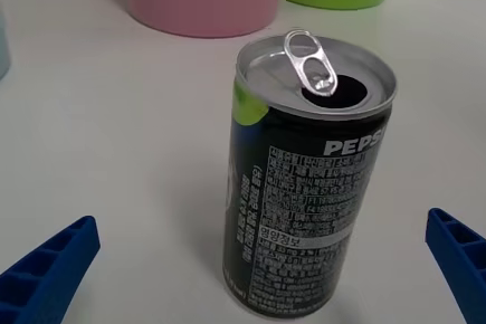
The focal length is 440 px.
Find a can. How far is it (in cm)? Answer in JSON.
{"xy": [305, 183], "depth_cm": 13.7}
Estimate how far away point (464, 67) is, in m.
0.383
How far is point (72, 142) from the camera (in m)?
0.257
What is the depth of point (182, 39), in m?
0.382
